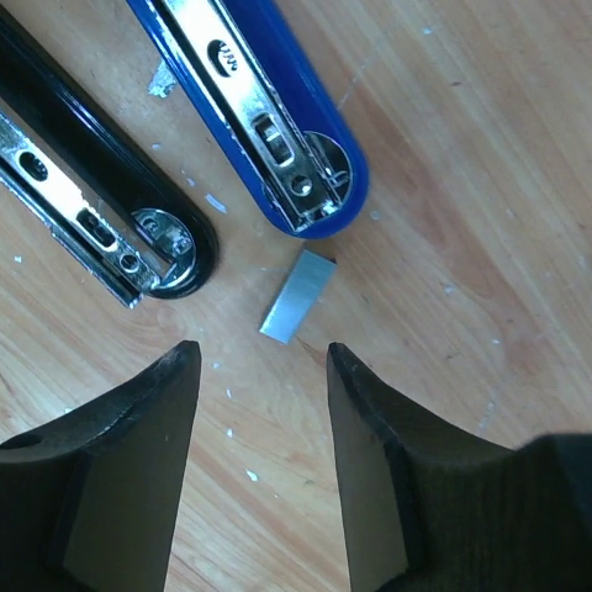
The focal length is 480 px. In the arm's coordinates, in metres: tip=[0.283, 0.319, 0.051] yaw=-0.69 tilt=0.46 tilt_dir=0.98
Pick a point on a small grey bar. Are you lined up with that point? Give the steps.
Small grey bar: at (312, 271)
Spot straight below the gripper: (268, 316)
Gap right in the picture ≈ 0.015 m
Gap up in the picture ≈ 0.018 m
Picture right, in the arm's axes = (cos(yaw), sin(yaw)) = (cos(-0.69), sin(-0.69)) = (0.771, -0.637)
Picture up, in the arm's axes = (-sin(yaw), cos(yaw)) = (0.637, 0.771)
Move = gap right × picture right + gap up × picture up = 0.015 × (0.771, -0.637) + 0.018 × (0.637, 0.771) = (0.023, 0.004) m
Goal = tip + move = (0.283, 0.319) + (0.023, 0.004) = (0.306, 0.323) m
Distance to move = √(0.023² + 0.004²) = 0.023 m
Lined up (within 0.02 m)? 0.023 ≥ 0.02, so no
